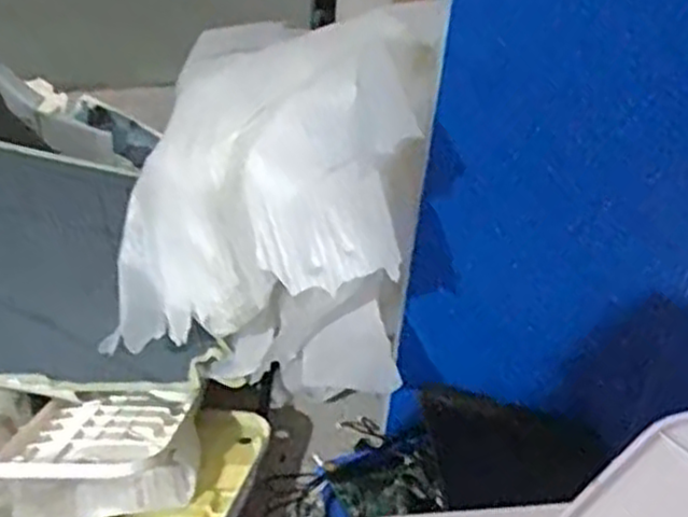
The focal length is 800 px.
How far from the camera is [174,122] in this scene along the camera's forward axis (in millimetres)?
1026

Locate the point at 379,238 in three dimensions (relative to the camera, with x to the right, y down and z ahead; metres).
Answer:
(0.037, -0.021, 0.837)

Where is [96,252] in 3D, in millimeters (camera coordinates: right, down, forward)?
(-367, -9, 1187)

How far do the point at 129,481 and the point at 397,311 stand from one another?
1.396ft

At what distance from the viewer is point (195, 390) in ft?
3.785

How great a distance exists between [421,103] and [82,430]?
629 millimetres

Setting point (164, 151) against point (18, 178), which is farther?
point (18, 178)

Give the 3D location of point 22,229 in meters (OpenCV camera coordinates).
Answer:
(-0.459, -0.041, 1.140)

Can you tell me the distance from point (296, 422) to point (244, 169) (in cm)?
62.3

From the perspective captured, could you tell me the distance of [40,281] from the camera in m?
1.162

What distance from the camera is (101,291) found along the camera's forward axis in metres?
1.199

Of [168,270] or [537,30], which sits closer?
[537,30]

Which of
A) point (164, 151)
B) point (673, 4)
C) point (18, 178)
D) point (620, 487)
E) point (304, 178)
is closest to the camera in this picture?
point (620, 487)

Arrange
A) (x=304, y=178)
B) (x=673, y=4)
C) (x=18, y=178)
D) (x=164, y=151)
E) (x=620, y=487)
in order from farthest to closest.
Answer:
(x=18, y=178) > (x=164, y=151) > (x=673, y=4) > (x=304, y=178) > (x=620, y=487)

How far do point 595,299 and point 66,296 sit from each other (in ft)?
2.515

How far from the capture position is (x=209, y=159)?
3.078ft

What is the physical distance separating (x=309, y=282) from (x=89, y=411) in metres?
0.481

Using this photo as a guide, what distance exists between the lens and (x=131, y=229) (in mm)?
1061

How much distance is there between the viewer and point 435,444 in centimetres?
122.9

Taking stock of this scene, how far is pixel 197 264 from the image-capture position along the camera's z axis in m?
0.969

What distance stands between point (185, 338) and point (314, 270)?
24.8 centimetres

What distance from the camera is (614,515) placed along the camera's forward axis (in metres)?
0.318

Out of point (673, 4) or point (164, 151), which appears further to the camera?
point (164, 151)
